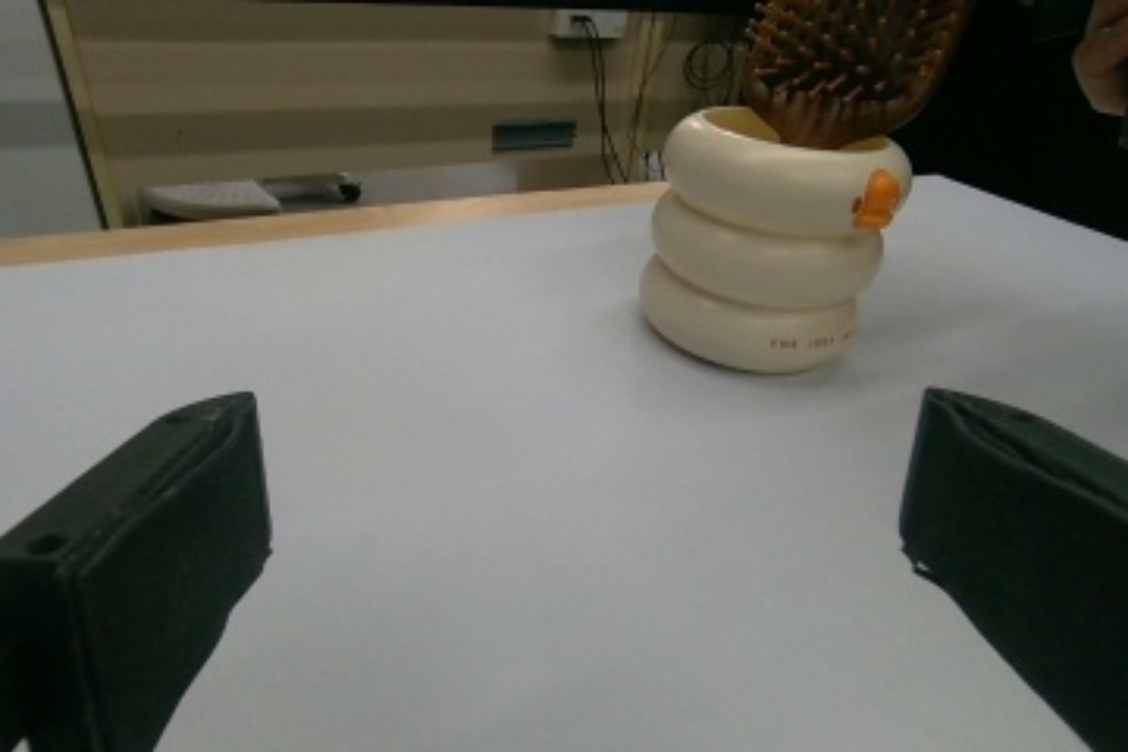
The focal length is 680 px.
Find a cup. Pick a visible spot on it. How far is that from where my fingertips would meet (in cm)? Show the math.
Where the fingertips would meet: pixel (573, 415), depth ≈ 11.2 cm
Cup: pixel (772, 236), depth ≈ 27.7 cm
Ahead = object depth − fingertip depth = 27.7 − 11.2 = 16.5 cm
Right of the fingertips ≈ 9.7 cm
Down from the fingertips ≈ -6.3 cm
Distance = √(ahead² + right² + down²) = √(16.5² + 9.7² + (-6.3)²) = 20.2 cm
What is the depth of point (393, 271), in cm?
37.9
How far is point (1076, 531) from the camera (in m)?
0.066
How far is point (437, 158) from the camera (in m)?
1.522
